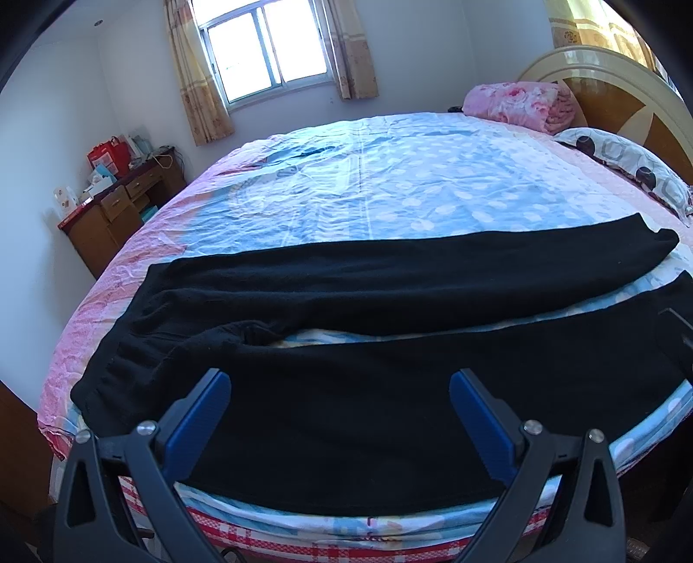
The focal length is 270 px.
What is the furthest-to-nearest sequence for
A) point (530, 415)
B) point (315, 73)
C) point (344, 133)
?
point (315, 73) > point (344, 133) > point (530, 415)

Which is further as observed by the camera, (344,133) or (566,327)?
(344,133)

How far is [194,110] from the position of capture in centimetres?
161.7

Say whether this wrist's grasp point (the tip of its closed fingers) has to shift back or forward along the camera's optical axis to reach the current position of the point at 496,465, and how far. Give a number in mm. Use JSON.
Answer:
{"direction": "back", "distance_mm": 70}

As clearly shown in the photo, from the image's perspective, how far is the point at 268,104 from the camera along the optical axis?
5.829 feet

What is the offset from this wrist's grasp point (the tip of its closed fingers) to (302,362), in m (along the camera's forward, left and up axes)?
(0.074, 0.029, -0.018)

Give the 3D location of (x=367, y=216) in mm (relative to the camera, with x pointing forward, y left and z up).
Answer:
(379, -42, 117)

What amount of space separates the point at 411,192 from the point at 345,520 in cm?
44.6

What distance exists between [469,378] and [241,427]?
0.164 meters

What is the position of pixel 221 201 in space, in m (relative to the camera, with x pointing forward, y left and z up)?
(0.564, 0.280, 0.227)

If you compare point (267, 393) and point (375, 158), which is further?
point (375, 158)

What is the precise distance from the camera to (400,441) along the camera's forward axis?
15.5cm

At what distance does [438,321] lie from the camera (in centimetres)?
21.4

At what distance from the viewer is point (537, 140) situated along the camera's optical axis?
60.2cm

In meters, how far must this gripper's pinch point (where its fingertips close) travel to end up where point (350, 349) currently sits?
0.083

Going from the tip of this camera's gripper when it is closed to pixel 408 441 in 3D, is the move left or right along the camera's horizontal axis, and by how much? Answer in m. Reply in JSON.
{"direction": "right", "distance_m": 0.047}

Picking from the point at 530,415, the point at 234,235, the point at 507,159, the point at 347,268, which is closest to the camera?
the point at 530,415

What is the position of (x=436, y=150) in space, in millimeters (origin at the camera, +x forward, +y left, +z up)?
(564, -246, 369)

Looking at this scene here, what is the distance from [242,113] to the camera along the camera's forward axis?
71.30 inches

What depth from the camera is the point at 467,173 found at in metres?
0.436

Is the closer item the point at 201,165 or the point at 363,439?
the point at 363,439

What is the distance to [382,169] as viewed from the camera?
51.8cm

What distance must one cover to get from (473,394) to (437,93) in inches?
98.93

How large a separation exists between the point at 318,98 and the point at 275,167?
165.3 cm

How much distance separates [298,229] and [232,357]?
0.245 m

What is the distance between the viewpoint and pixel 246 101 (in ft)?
5.760

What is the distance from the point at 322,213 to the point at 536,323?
0.339 m
